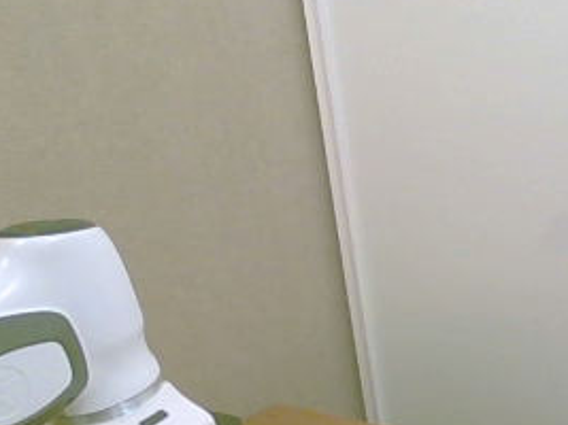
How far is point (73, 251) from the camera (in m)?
0.56
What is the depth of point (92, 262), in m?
0.57
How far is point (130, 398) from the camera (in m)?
0.61
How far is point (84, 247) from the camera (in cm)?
57.1
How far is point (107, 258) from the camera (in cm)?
58.5
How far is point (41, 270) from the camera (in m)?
0.55
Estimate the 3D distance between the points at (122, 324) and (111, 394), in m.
0.05
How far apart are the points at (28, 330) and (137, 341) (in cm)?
9.0
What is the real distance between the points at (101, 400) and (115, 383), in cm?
1.5
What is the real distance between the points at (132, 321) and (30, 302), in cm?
7.5
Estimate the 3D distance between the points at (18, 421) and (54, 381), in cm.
3.3
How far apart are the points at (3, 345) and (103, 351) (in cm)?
7.9
